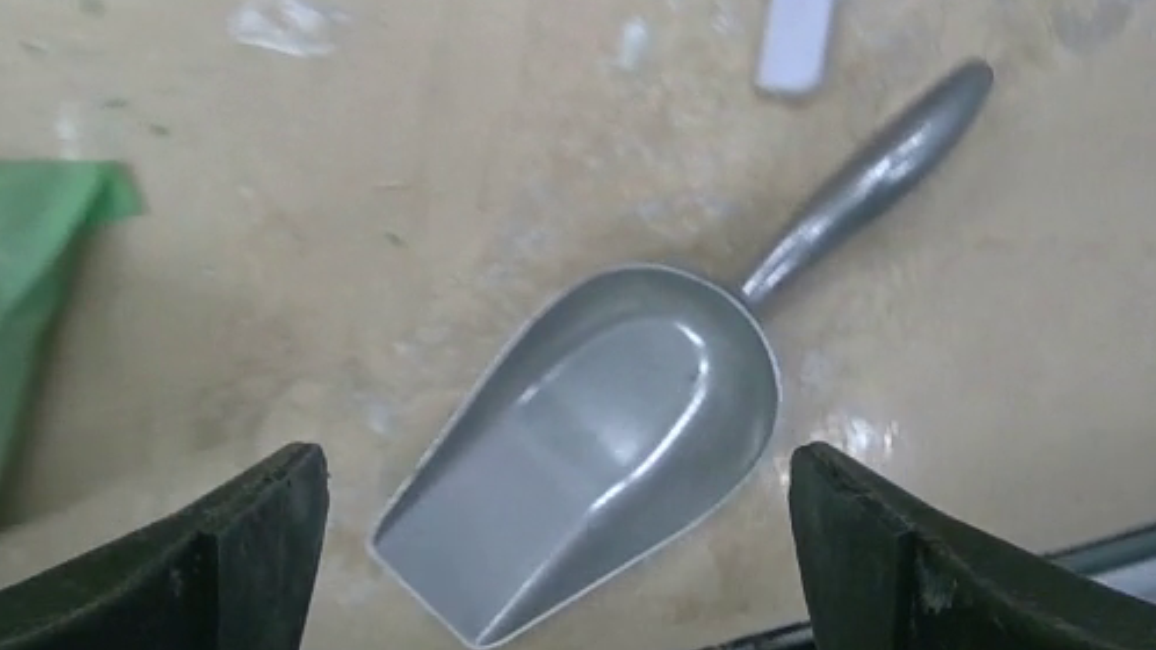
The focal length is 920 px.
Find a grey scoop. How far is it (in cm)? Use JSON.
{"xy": [620, 419], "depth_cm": 31.1}
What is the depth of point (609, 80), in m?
0.294
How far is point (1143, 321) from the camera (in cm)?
30.4
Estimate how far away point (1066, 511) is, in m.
0.315
